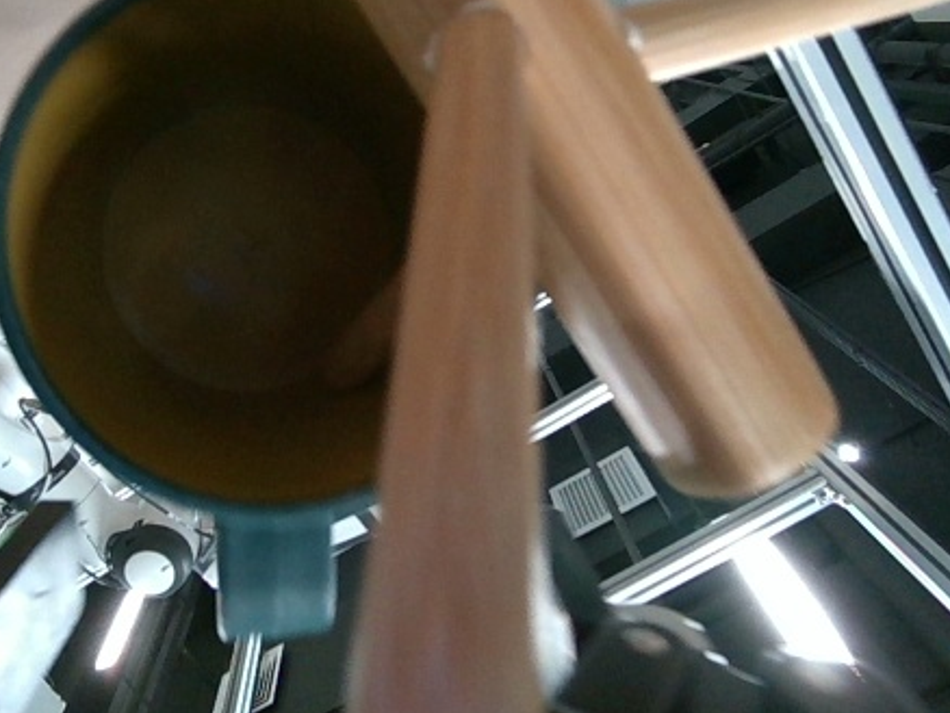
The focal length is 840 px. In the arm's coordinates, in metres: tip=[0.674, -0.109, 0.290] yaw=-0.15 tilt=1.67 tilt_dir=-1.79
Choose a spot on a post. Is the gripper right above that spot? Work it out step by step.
Post: at (523, 81)
Going straight down, the gripper lands at: (136, 355)
Error right in the picture ≈ 0.076 m
Error up in the picture ≈ 0.059 m
Picture right, in the arm's axes = (cos(yaw), sin(yaw)) = (cos(-0.15), sin(-0.15)) = (0.989, -0.149)
Picture up, in the arm's axes = (-sin(yaw), cos(yaw)) = (0.149, 0.989)
Move = error right × picture right + error up × picture up = 0.076 × (0.989, -0.149) + 0.059 × (0.149, 0.989) = (0.084, 0.047) m
New position = tip + move = (0.674, -0.109) + (0.084, 0.047) = (0.758, -0.062) m
Length of the move = √(0.084² + 0.047²) = 0.096 m
Lined up (within 0.02 m)? 0.096 ≥ 0.02, so no
